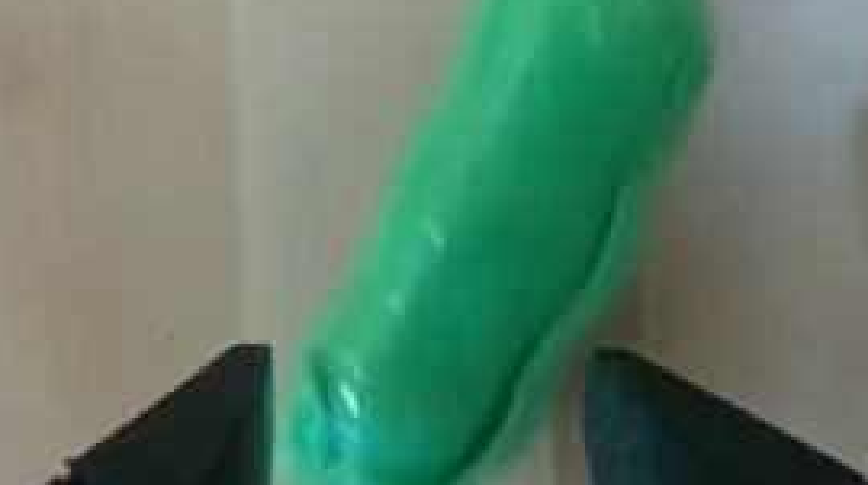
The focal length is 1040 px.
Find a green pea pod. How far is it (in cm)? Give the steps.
Position in the image: (496, 258)
Opposite edges: (409, 151), (630, 261)
Apparent size = √((630 − 409)² + (261 − 151)²) = 247 px
Real size ≈ 2.8 cm
Distance = focal length × real size / apparent size = 1040 × 2.8 / 247 = 11.8 cm
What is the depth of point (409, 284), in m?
0.114
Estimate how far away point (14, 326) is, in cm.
16.0
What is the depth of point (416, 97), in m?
0.145
